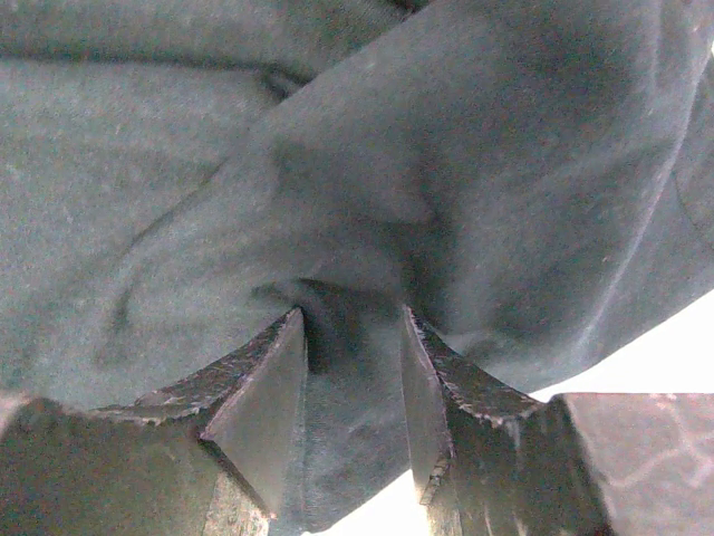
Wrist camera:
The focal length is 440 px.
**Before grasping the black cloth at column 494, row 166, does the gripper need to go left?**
No

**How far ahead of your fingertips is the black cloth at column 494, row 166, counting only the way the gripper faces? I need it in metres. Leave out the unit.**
0.023

